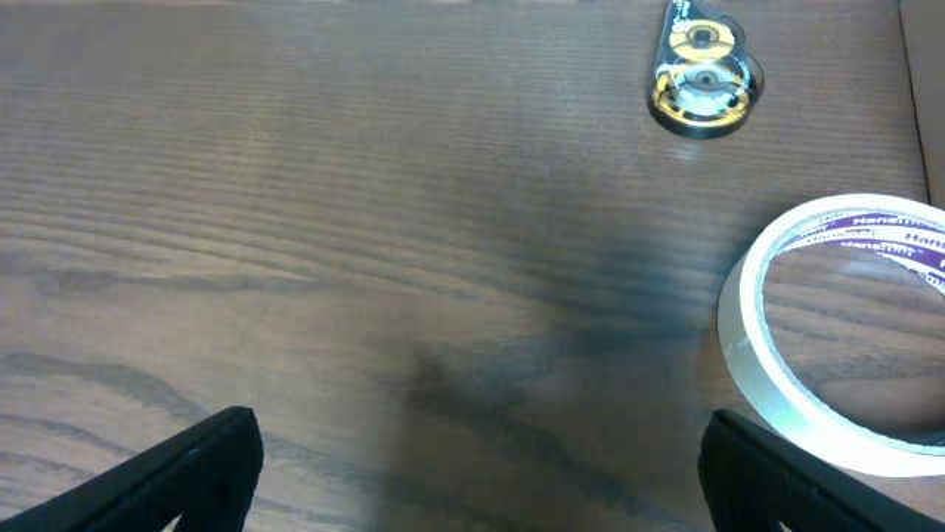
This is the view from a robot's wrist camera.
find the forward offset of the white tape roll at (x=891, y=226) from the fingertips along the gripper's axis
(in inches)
Around 3.4 in to go.
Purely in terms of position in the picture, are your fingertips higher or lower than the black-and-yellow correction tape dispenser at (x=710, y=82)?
The fingertips are lower in the picture.
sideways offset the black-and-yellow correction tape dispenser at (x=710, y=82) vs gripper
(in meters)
My estimate is 0.104 m right.
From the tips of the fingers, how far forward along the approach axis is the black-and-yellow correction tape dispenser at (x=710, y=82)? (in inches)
Around 6.1 in forward.
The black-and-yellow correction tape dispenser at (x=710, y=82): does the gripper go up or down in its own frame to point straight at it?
Shift up.
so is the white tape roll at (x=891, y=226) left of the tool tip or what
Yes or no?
no
